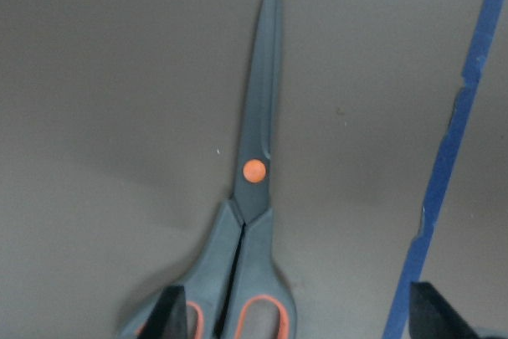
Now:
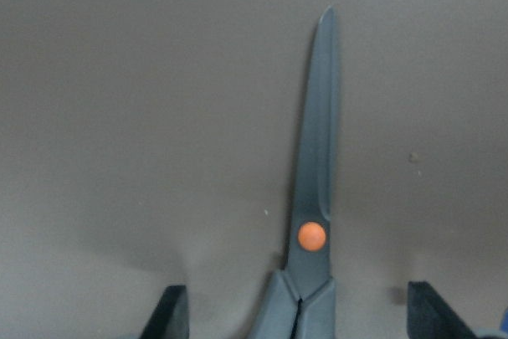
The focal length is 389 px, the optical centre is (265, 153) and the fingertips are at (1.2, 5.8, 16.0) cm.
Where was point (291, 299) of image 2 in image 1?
[237, 223]
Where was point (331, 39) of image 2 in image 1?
[276, 7]
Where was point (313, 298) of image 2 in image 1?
[254, 222]
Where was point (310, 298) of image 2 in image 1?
[251, 222]
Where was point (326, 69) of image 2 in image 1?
[271, 32]
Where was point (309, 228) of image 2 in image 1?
[252, 164]
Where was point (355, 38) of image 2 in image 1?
[295, 7]
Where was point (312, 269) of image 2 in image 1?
[254, 198]
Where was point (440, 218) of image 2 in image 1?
[362, 160]
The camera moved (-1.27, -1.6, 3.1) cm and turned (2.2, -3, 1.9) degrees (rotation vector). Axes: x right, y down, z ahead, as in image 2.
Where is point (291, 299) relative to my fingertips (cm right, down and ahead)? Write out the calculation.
Match in image 1: (237, 223)
Lens distortion: small
Corrected for the turn = (237, 223) rotated by (-2.2, 3, -1.9) degrees = (260, 239)
Parallax in y = 239 - 299 = -60 px
Pixels from centre = 239 - 153 = 86 px
Depth = (focal length * move down - pixels from centre * move ahead) / parallax = (389 * (-1.6) - 86 * 3.1) / (-60) = (-622.4 - 266.6) / (-60) = -889 / (-60) = 14.8 cm
Right of the camera = (x - centre x) * depth / focal length = (291 - 265) * 14.8 / 389 = 1.0 cm
Down from the camera = (y - centre y) * depth / focal length = (299 - 153) * 14.8 / 389 = 5.6 cm
Offset = (right, down, depth) - fingertips = (1.0, 5.6, 14.8) - (1.2, 5.8, 16.0) = (-0.2, -0.2, -1.2) cm
Is that point where the fingertips would close? yes
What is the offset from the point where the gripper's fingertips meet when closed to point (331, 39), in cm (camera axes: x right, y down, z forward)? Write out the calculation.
Match in image 1: (276, 7)
Lens distortion: small
Corrected for the turn = (276, 7) rotated by (-2.2, 3, -1.9) degrees = (292, 23)
Parallax in x = 292 - 331 = -39 px
Pixels from centre = 292 - 265 = 27 px
Depth = (focal length * move right - pixels from centre * move ahead) / parallax = (389 * (-1.27) - 27 * 3.1) / (-39) = (-494.03 - 83.7) / (-39) = -577.73 / (-39) = 14.8 cm
Right of the camera = (x - centre x) * depth / focal length = (331 - 265) * 14.8 / 389 = 2.5 cm
Down from the camera = (y - centre y) * depth / focal length = (39 - 153) * 14.8 / 389 = -4.3 cm
Offset = (right, down, depth) - fingertips = (2.5, -4.3, 14.8) - (1.2, 5.8, 16.0) = (1.3, -10.1, -1.2) cm
Is that point where the fingertips would close? no
